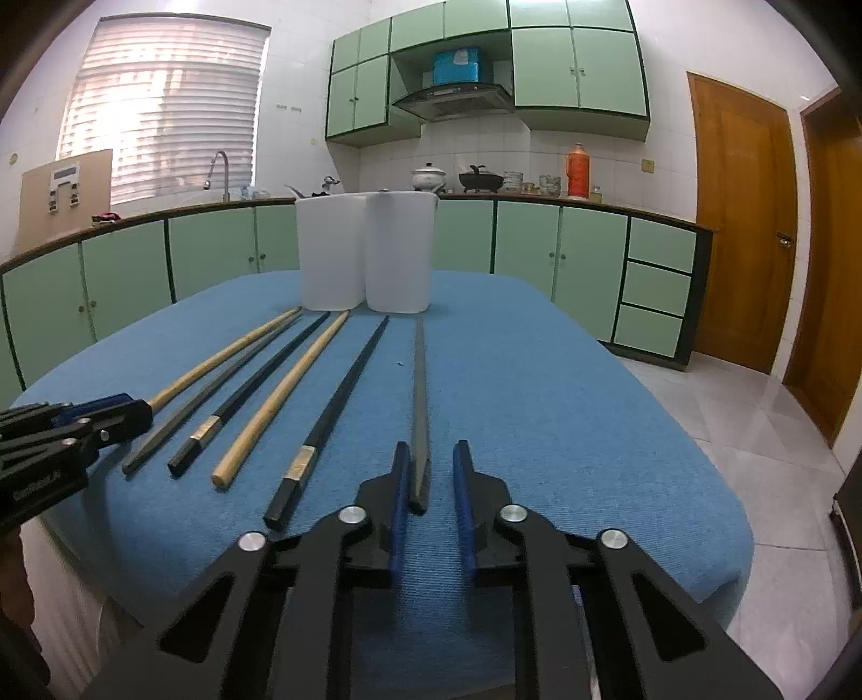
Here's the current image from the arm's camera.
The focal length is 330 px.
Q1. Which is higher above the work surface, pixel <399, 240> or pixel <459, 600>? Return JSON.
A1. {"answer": "pixel <399, 240>"}

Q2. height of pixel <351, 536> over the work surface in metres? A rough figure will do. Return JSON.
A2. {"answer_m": 0.03}

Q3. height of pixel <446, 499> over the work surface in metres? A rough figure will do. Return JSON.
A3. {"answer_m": 0.00}

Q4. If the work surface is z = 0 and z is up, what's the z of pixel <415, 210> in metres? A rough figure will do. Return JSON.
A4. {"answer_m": 0.10}

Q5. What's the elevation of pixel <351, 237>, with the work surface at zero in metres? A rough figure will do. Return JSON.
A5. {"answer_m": 0.08}

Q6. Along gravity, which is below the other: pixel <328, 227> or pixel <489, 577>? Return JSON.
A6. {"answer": "pixel <489, 577>"}

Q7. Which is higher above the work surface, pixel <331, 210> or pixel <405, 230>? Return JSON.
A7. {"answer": "pixel <331, 210>"}

